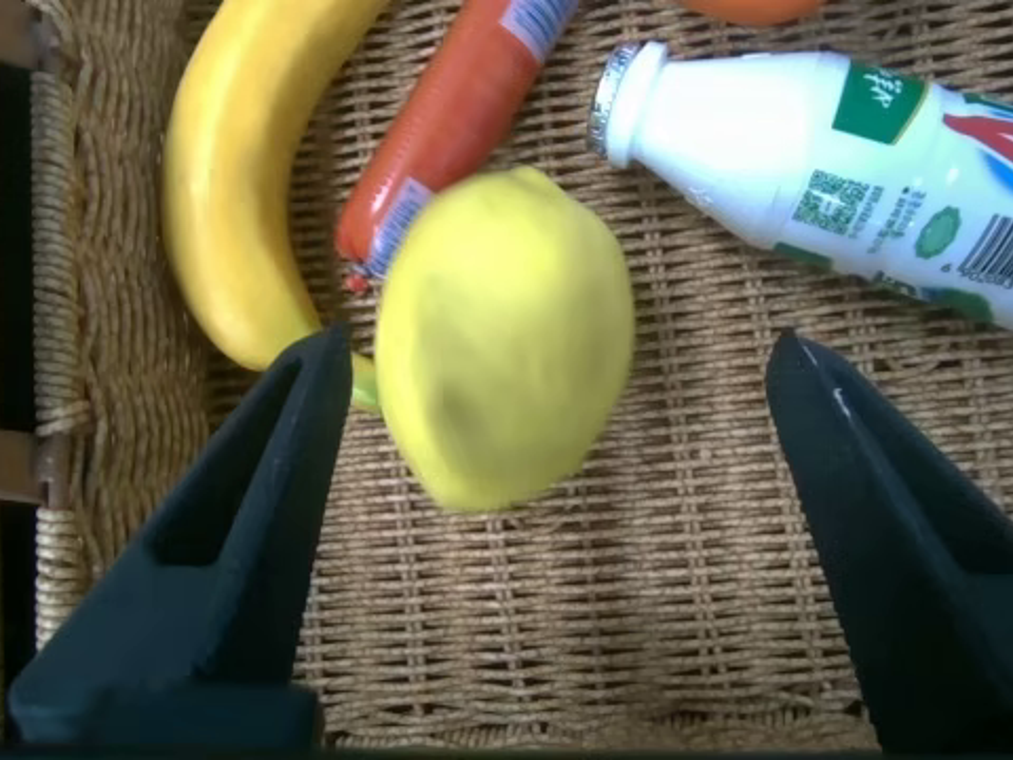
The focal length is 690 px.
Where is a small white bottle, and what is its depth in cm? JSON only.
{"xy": [916, 186], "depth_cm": 15.7}
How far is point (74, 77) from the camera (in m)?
0.174
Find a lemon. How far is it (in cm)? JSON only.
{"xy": [503, 338], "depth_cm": 15.3}
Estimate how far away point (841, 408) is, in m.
0.099
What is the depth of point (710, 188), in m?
0.177
